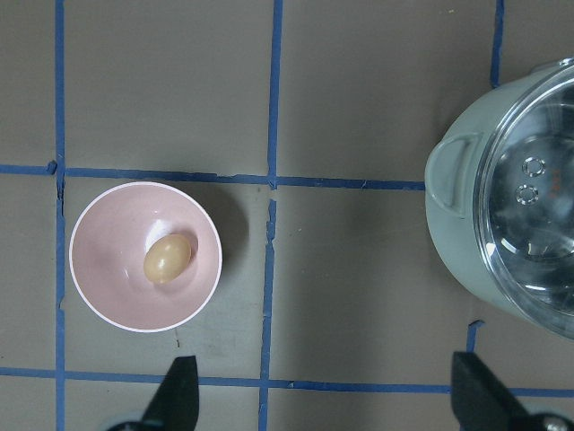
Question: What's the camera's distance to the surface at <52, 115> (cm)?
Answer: 46.1 centimetres

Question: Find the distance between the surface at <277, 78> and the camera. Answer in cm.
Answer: 46.0 centimetres

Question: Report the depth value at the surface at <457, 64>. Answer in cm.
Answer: 45.9 centimetres

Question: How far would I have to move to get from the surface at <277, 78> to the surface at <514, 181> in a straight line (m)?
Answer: 0.274 metres

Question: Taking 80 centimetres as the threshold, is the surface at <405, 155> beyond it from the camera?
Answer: no

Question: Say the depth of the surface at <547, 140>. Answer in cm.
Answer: 42.0 centimetres

